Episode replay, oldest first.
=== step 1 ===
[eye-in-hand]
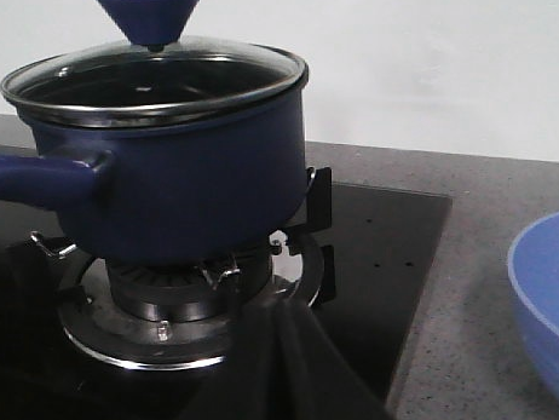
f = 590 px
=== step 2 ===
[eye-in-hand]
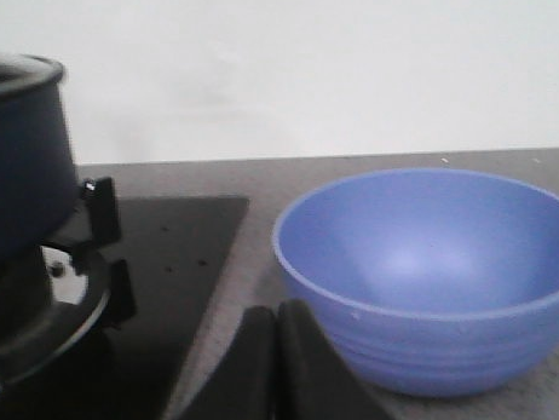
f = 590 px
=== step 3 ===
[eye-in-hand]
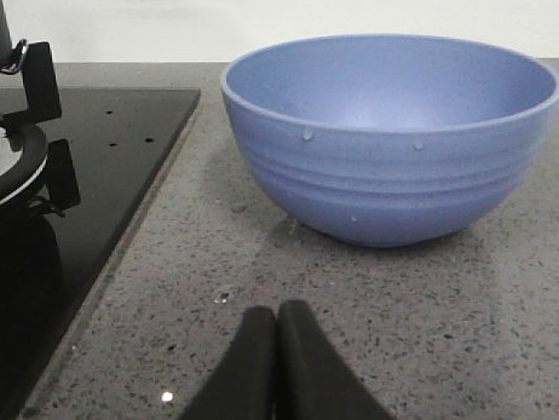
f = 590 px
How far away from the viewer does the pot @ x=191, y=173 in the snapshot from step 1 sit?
I'd say 0.297 metres.

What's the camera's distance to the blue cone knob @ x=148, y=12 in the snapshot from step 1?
Depth: 0.313 metres.

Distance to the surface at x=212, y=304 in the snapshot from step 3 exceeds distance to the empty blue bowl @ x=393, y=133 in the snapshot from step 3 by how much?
It's 0.046 metres deeper.

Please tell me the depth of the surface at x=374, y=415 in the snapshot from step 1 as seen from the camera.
Looks like 0.076 metres.

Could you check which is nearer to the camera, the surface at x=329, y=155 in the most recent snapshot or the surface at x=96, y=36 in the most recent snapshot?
the surface at x=329, y=155 in the most recent snapshot

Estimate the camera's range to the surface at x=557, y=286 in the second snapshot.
0.289 metres from the camera.

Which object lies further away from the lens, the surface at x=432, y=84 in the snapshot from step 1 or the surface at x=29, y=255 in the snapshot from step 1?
I'd go with the surface at x=432, y=84 in the snapshot from step 1.

